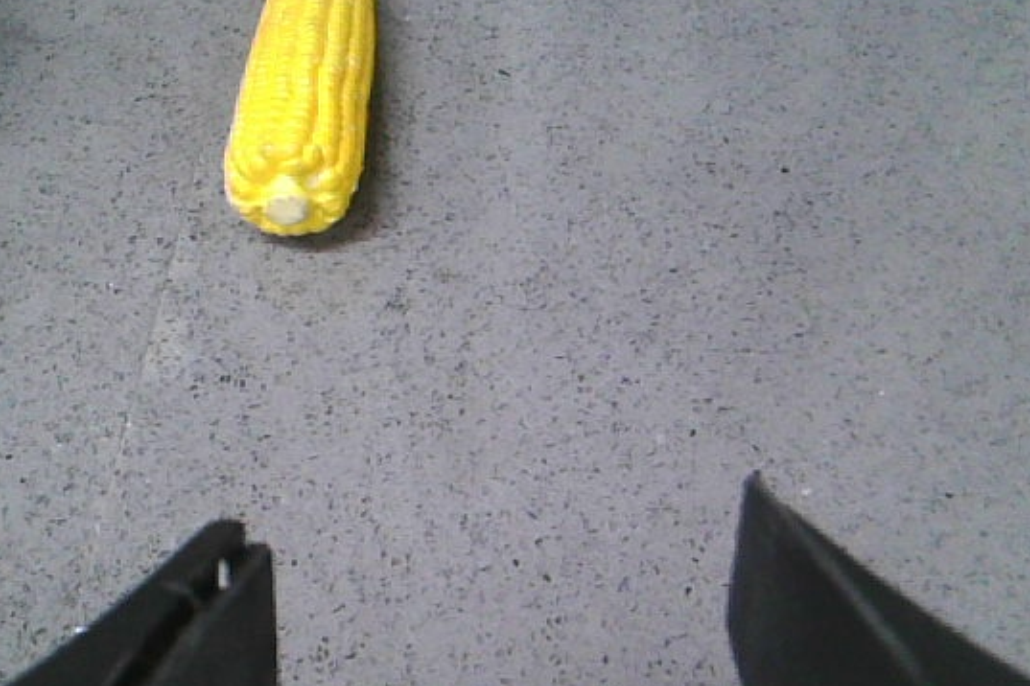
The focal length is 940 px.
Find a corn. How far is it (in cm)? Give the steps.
Position in the image: (296, 152)
Edge pixels: (248, 61), (369, 89)
Span in pixels = √((369 − 248)² + (89 − 61)²) = 124 px
True span ≈ 4.6 cm
Depth = focal length × true span ÷ span in pixels = 940 × 4.6 ÷ 124 = 34.9 cm
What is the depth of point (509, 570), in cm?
28.5
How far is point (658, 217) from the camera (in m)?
0.37
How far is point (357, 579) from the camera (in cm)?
28.3
